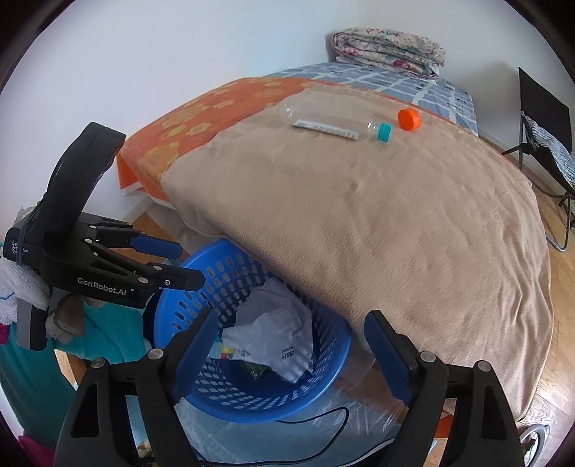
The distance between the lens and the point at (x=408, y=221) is 227 mm.
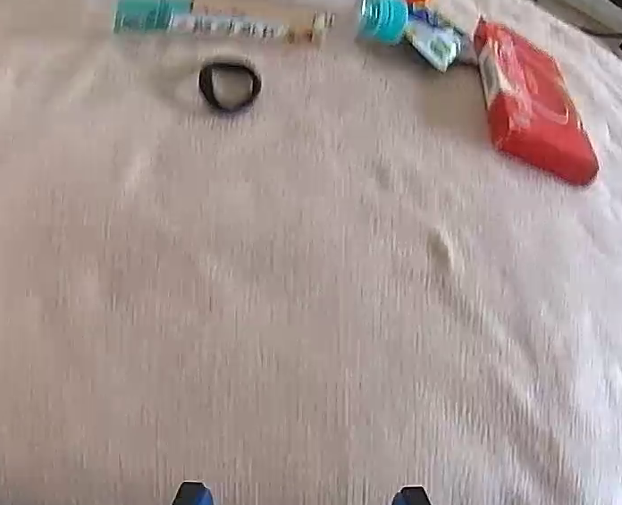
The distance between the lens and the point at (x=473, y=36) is 423 mm.
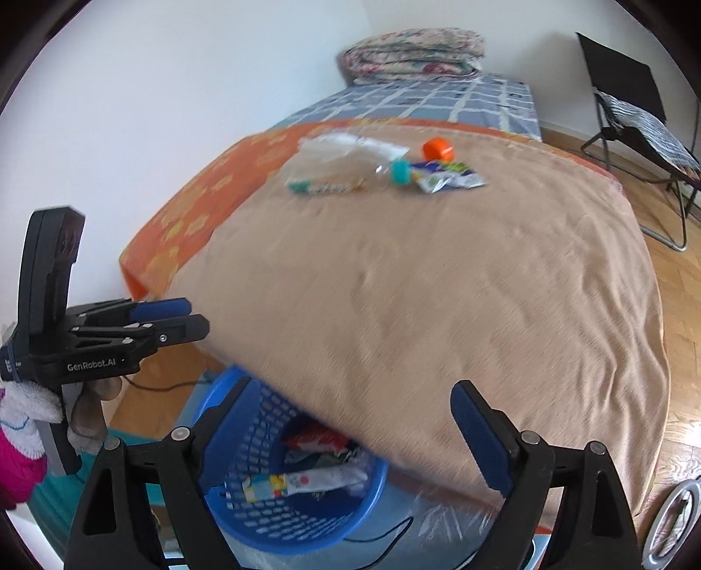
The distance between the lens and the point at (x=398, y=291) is 254 mm.
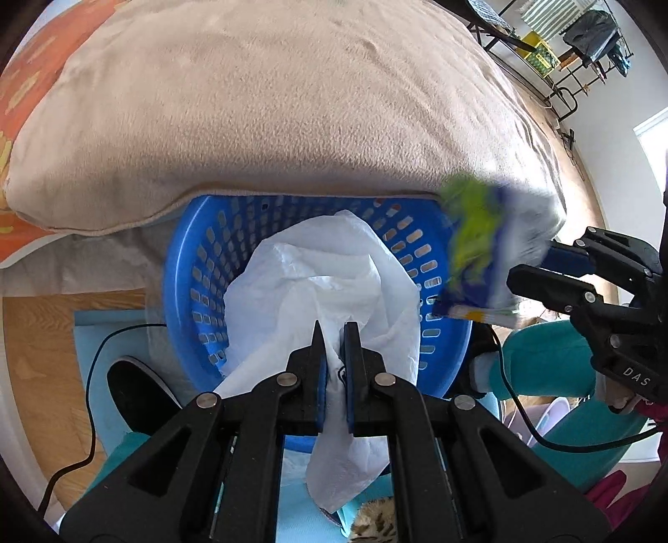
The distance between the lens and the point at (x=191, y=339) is 146 mm.
